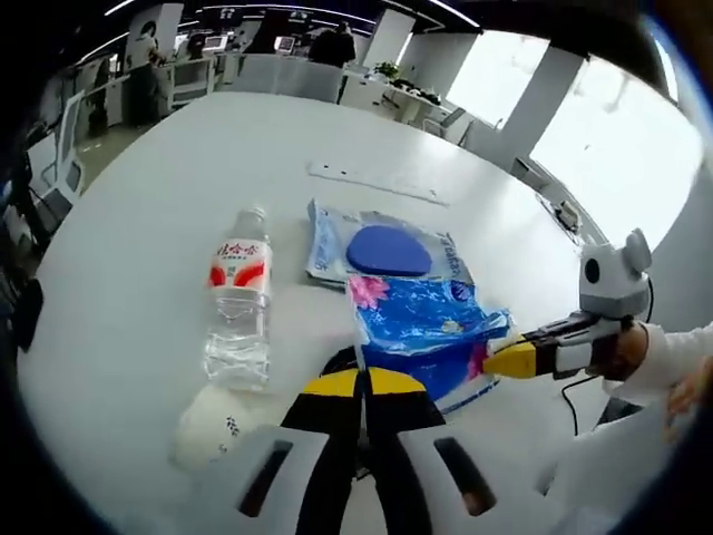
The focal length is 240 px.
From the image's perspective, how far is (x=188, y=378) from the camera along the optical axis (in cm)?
13.4

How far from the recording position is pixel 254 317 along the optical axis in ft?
0.480

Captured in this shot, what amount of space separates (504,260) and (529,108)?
2.971m

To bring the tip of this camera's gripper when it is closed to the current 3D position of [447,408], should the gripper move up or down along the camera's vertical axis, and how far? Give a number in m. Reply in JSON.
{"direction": "down", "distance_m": 0.065}

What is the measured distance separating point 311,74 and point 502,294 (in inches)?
39.81

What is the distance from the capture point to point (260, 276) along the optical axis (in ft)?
0.529

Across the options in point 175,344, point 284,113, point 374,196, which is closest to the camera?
point 175,344

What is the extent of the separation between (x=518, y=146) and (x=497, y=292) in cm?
286.0

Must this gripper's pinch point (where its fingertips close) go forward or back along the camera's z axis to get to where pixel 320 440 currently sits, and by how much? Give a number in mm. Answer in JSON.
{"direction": "back", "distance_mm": 68}

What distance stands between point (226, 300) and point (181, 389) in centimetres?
9.3

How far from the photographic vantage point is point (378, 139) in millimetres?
583

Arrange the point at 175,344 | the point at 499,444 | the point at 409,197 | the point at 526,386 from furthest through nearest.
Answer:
the point at 409,197 → the point at 526,386 → the point at 499,444 → the point at 175,344

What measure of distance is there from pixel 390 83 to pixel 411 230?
3.517 metres

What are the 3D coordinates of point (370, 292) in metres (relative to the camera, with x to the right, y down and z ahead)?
(0.005, 0.020, 0.172)

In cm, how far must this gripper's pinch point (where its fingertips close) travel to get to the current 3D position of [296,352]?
8.6

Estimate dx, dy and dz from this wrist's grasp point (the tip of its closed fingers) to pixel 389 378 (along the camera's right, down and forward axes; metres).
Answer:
(0.015, 0.002, -0.025)

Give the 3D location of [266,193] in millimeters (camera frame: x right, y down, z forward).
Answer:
(-135, -100, 299)

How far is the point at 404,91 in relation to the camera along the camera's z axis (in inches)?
98.30

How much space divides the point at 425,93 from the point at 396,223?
3512 mm

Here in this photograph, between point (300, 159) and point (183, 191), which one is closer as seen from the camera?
point (183, 191)

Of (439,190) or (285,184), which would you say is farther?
(439,190)

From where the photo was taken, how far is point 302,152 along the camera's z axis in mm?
406

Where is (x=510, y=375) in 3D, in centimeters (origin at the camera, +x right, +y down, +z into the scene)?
(11.9, 8.9, 14.8)

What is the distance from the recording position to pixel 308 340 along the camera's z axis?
197mm

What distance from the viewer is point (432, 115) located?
2.733m

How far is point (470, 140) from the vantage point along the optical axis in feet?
3.815
